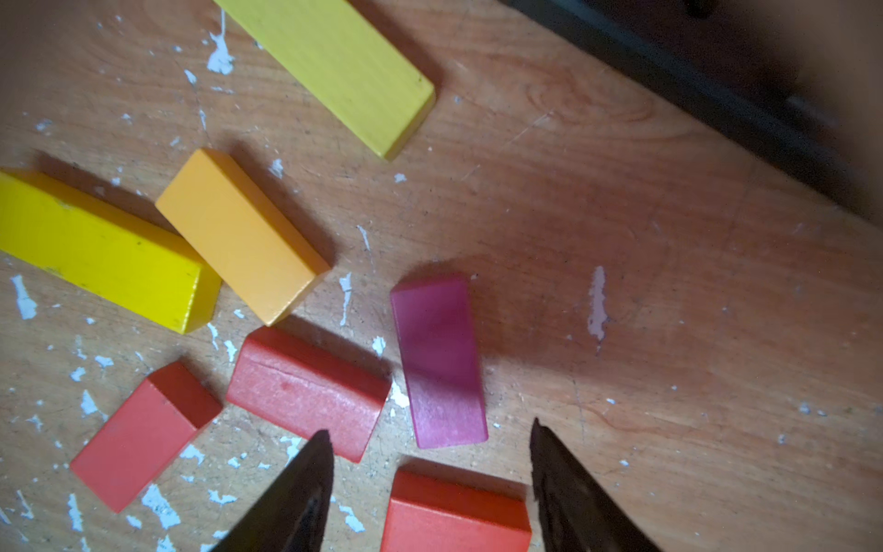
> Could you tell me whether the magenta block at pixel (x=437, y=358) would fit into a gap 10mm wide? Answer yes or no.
No
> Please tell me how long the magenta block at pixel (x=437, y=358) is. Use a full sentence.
At full length, the magenta block at pixel (x=437, y=358) measures close to 62mm.
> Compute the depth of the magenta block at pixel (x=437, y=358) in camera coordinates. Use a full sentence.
The distance from the camera to the magenta block at pixel (x=437, y=358) is 115mm.
